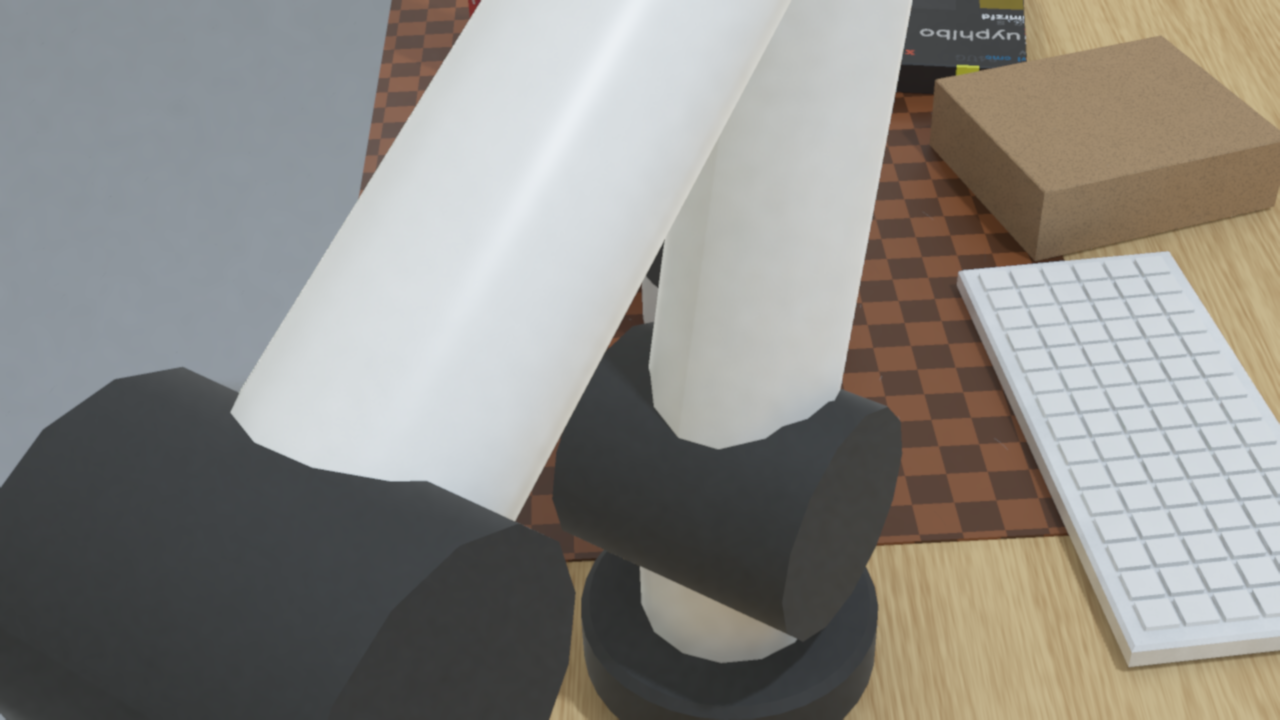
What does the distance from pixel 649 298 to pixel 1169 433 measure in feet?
0.968

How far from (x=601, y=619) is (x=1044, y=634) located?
0.696ft

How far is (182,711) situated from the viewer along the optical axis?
36.6 centimetres

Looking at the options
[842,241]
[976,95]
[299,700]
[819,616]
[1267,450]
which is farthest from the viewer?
[976,95]

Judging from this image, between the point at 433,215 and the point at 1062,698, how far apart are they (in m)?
0.452

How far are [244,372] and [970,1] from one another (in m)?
1.182

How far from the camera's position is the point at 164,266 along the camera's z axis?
7.512ft

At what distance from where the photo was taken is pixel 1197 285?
3.252ft

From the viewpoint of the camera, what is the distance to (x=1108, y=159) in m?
1.006

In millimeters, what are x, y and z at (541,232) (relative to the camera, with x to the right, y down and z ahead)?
(-25, -33, 425)

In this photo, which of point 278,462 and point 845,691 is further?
point 845,691

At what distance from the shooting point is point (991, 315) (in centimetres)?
94.8

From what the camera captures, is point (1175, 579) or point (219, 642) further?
point (1175, 579)

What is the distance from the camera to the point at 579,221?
431 millimetres

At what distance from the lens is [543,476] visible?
2.869 feet

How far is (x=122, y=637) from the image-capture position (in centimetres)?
37.5

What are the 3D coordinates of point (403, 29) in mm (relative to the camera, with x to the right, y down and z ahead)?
(-184, -257, 1278)
